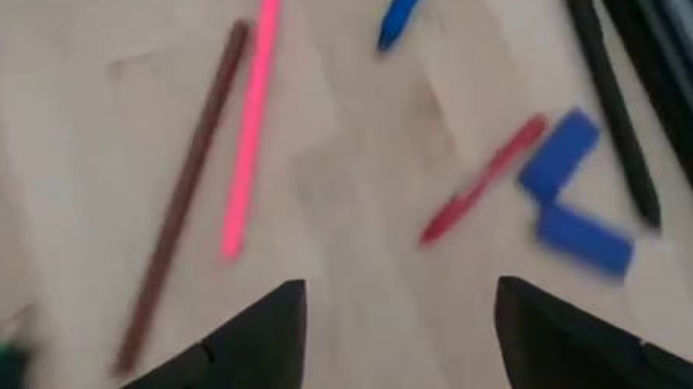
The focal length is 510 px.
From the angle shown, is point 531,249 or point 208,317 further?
point 531,249

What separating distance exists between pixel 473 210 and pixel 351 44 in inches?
3.88

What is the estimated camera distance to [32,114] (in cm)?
21.5

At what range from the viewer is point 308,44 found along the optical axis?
0.799 ft

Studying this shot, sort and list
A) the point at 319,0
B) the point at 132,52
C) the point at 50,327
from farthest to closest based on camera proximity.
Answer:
the point at 319,0
the point at 132,52
the point at 50,327

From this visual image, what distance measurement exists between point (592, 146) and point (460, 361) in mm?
123

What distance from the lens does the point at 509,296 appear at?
0.098 meters

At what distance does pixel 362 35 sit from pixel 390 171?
70 millimetres

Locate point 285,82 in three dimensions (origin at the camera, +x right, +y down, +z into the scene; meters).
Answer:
(-0.028, -0.052, 0.237)

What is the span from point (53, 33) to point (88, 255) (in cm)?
10.1

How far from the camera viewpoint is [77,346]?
19.5 centimetres

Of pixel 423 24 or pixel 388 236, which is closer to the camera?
pixel 388 236

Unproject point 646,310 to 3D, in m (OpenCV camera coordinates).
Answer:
(0.142, 0.055, 0.235)

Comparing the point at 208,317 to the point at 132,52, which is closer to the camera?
the point at 208,317

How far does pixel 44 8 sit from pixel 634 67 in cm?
29.2

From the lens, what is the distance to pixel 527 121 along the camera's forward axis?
0.251 meters

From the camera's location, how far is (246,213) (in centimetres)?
21.8

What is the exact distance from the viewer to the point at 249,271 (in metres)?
0.212

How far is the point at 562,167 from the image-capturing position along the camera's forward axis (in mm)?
241

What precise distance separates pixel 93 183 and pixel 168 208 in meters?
0.032

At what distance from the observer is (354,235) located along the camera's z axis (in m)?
0.223

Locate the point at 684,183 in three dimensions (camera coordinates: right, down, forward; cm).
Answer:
(17.3, -0.6, 25.6)

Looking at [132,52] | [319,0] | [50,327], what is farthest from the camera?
[319,0]
